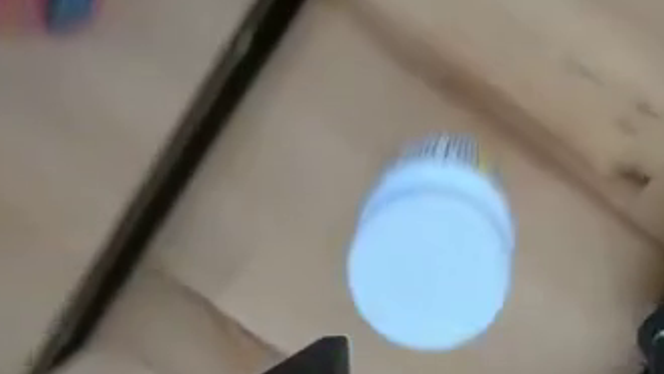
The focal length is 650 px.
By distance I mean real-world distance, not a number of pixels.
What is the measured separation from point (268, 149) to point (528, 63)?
0.352ft

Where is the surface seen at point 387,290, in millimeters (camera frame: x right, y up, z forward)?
(15, -28, 175)

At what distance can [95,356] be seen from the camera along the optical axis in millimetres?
312

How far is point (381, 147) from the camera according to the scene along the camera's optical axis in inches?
10.36

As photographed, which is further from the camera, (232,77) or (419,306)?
(232,77)

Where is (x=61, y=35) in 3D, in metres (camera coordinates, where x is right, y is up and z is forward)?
(-0.085, 0.048, 0.234)

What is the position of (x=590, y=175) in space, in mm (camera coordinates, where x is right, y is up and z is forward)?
(101, 5, 248)

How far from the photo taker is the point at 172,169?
0.831ft

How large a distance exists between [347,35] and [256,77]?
0.128ft

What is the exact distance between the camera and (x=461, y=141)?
256 millimetres

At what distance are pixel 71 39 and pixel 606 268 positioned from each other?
21.1 centimetres

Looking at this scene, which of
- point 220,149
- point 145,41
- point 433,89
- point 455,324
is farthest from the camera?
point 220,149

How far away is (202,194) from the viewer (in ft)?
0.93

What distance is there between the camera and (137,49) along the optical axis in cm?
23.2

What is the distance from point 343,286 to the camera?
0.917 feet

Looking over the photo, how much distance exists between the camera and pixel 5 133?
0.815 feet

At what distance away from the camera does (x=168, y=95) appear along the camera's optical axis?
9.16 inches

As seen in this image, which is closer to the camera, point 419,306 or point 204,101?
point 419,306

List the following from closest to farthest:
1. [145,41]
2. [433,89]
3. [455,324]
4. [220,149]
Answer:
[455,324]
[145,41]
[433,89]
[220,149]

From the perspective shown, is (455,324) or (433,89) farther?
(433,89)

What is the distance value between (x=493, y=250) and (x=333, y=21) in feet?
0.41

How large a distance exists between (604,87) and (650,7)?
3.3cm
